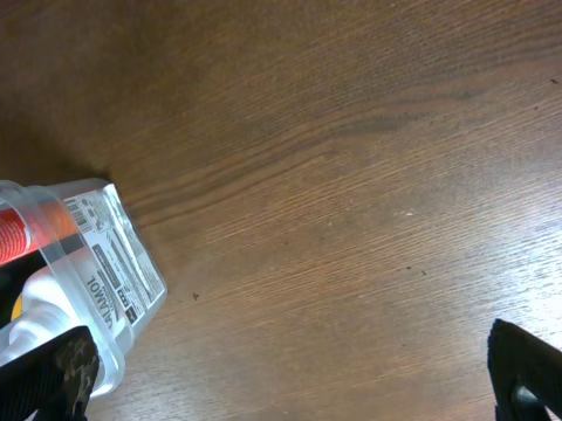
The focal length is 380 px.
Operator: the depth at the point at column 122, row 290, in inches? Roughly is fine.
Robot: about 10 inches
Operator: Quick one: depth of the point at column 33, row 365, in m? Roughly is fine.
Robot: about 0.07 meters
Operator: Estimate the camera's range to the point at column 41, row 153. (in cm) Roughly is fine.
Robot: about 29 centimeters
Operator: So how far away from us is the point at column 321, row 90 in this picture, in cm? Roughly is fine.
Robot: about 26 centimeters
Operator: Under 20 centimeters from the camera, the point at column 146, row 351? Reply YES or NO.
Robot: NO
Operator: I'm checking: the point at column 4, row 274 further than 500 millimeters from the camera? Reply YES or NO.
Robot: NO
